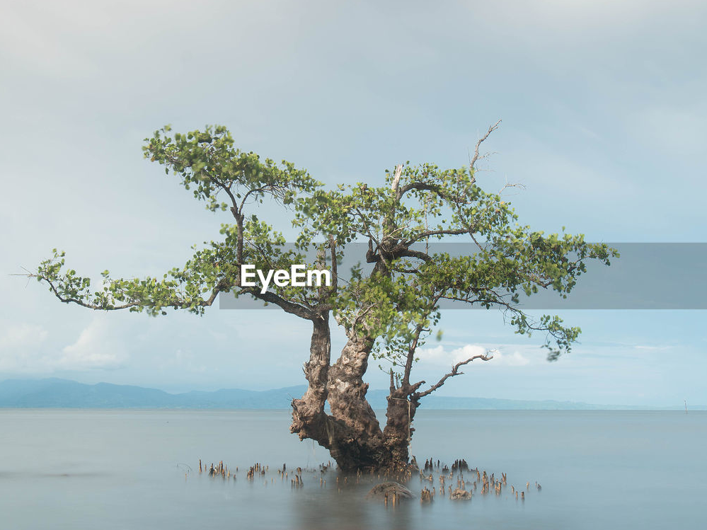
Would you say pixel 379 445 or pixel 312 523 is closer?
pixel 312 523

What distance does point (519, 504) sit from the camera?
24580 millimetres

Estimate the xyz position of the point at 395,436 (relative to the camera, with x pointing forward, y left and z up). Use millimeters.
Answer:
(28067, -1702, -6890)

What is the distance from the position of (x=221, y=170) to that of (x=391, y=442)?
12.9m

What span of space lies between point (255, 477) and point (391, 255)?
41.5 feet

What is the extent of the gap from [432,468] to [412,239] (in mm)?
13077

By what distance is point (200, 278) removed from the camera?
24.5 meters

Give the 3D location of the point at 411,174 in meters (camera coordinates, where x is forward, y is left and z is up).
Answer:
(27.00, -2.23, 3.47)

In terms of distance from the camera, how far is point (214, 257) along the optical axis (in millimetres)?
25067

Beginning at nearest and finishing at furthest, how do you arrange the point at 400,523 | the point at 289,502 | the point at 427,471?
the point at 400,523 < the point at 289,502 < the point at 427,471

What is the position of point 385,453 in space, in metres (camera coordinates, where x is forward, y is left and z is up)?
(28.15, -1.28, -7.57)

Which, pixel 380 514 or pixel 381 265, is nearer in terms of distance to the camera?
pixel 380 514

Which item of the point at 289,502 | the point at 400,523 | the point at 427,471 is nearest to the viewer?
the point at 400,523

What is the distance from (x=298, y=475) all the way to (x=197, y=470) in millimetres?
8280

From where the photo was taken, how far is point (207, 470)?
3627 centimetres

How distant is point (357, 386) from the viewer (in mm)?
26325

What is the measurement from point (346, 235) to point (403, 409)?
7.56 metres

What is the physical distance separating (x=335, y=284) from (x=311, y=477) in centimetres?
1000

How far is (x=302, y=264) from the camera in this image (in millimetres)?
25711

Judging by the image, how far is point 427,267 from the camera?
1023 inches

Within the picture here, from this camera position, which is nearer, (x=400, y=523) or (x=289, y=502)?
(x=400, y=523)

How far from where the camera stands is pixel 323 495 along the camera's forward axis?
25.3 meters

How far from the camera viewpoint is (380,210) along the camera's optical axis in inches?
986
